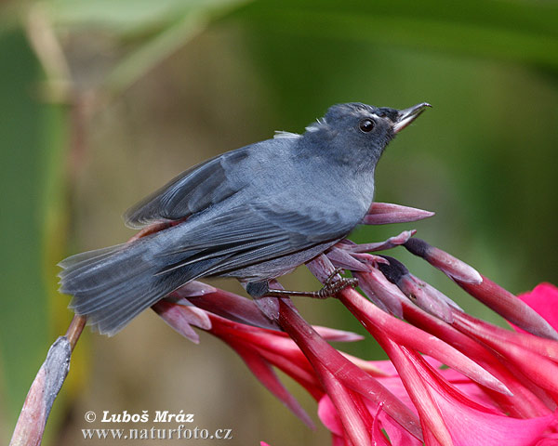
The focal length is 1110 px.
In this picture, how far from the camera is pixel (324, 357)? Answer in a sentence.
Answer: The camera sees pixel (324, 357) at a depth of 10.9 inches.
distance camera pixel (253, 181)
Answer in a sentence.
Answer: Pixel (253, 181) appears at a camera distance of 11.2 inches.
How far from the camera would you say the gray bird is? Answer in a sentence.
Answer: The gray bird sits 11.1 inches from the camera.
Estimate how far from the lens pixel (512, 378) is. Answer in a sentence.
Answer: The z-distance from the camera to pixel (512, 378) is 11.2 inches.
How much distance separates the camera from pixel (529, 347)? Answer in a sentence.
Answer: The depth of pixel (529, 347) is 11.0 inches.
